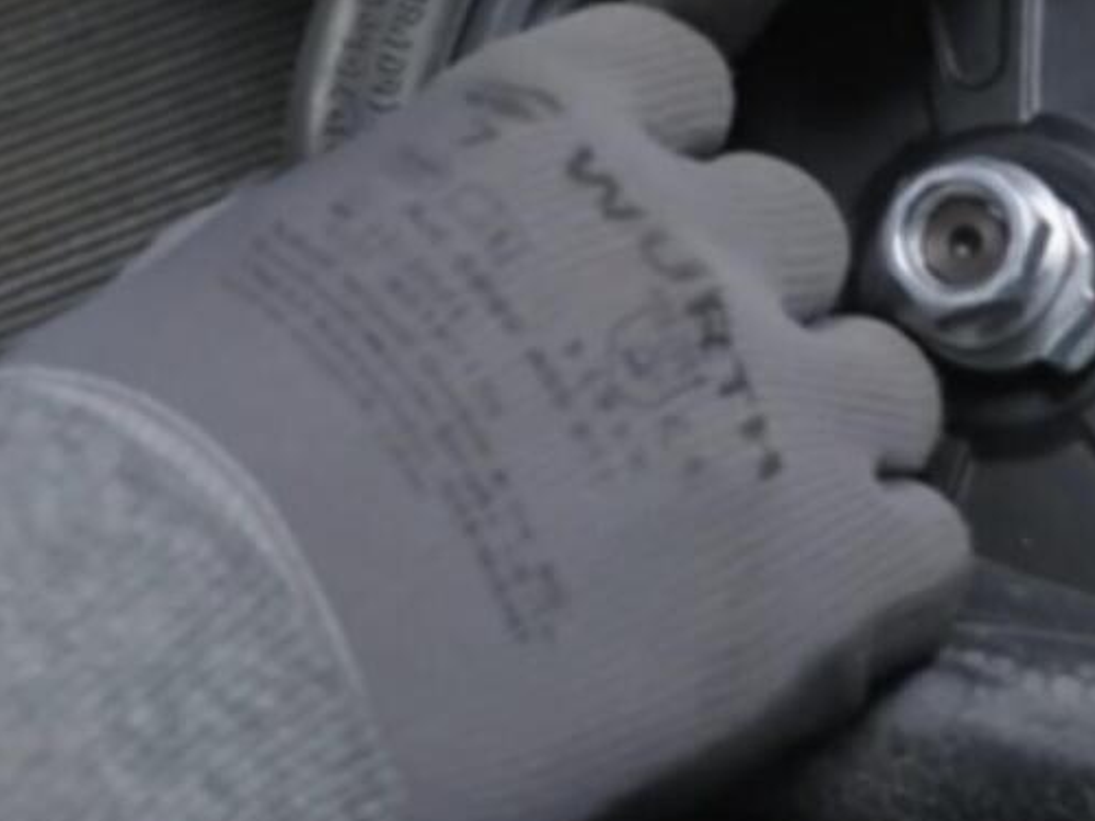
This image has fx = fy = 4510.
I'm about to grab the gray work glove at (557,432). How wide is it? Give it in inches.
Best guess: 4.0 in.
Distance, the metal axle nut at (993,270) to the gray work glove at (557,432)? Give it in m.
Around 0.106 m.
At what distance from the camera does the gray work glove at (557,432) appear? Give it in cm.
Roughly 60.2 cm from the viewpoint.
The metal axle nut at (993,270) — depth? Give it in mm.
Close to 685 mm.
